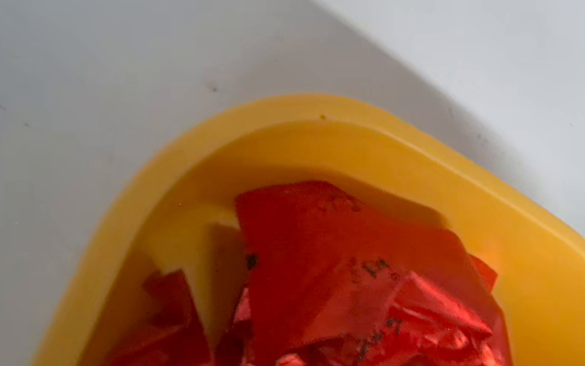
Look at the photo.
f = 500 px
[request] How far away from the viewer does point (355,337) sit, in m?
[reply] about 0.116 m
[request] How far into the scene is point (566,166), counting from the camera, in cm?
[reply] about 23.8 cm
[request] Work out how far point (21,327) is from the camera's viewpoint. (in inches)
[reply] about 5.9 in
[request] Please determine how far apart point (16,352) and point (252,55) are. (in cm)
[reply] about 10.2 cm
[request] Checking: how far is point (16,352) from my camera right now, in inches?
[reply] about 5.8 in
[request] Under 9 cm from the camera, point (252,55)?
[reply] no
